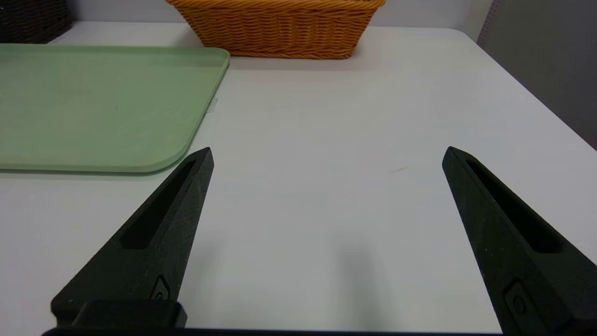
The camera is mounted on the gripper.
the spot at column 315, row 56/the spot at column 578, row 75 farther from lens	the spot at column 578, row 75
the spot at column 303, row 259 z-depth	206 mm
extra depth of the spot at column 211, row 136 over the spot at column 19, row 222	81 mm
the spot at column 379, row 21 observed depth	572 mm
